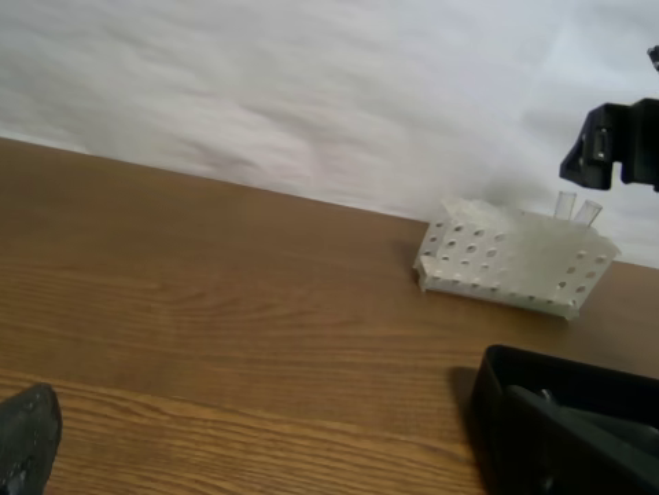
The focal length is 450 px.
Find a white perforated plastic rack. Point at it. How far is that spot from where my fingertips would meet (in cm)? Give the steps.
Where the fingertips would meet: at (274, 413), depth ≈ 9.6 cm
White perforated plastic rack: at (519, 259), depth ≈ 46.1 cm
Forward = object depth - fingertip depth = 46.1 - 9.6 = 36.5 cm
Right of the fingertips ≈ 25.6 cm
Down from the fingertips ≈ -2.5 cm
Distance = sqrt(forward^2 + right^2 + down^2) = sqrt(36.5^2 + 25.6^2 + (-2.5)^2) = 44.7 cm
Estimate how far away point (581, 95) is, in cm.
55.5
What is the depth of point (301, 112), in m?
0.582
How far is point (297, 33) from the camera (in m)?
0.535
